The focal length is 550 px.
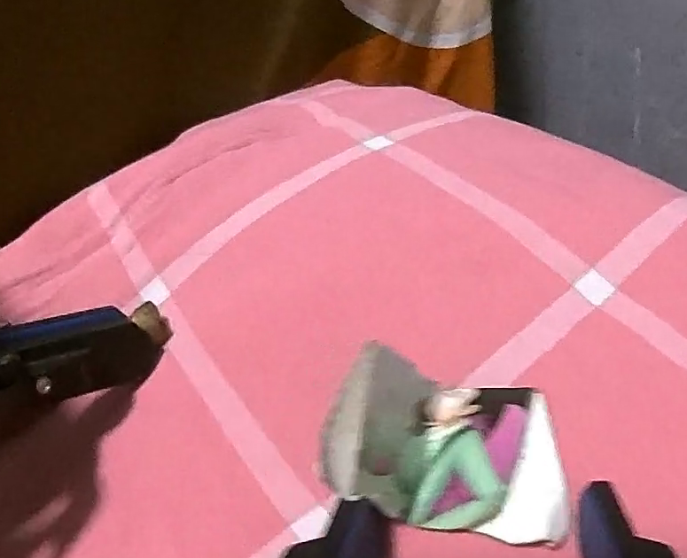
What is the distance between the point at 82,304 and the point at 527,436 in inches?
6.25

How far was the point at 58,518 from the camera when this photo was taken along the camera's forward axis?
133 mm

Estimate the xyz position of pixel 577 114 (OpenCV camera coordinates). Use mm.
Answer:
(249, -191, 549)

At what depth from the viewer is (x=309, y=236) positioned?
18.3cm

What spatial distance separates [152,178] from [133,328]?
8.7 cm

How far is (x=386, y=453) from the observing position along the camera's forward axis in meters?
0.114

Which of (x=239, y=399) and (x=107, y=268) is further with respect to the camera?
(x=107, y=268)

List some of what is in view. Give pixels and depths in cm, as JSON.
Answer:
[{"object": "torn printed wrapper", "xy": [449, 464], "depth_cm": 11.5}]

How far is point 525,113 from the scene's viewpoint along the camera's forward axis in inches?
23.72

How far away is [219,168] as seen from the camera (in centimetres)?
21.9

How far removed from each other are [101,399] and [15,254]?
9.1 cm

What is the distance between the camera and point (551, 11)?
0.492 metres

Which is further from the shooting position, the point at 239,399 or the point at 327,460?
the point at 239,399

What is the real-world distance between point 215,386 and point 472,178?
0.364ft

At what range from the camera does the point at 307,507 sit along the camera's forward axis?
0.124 m

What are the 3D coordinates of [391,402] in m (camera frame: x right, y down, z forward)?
(0.010, 0.027, 0.119)

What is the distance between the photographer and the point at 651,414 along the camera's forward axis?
0.115 metres

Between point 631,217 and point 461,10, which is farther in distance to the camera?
point 461,10
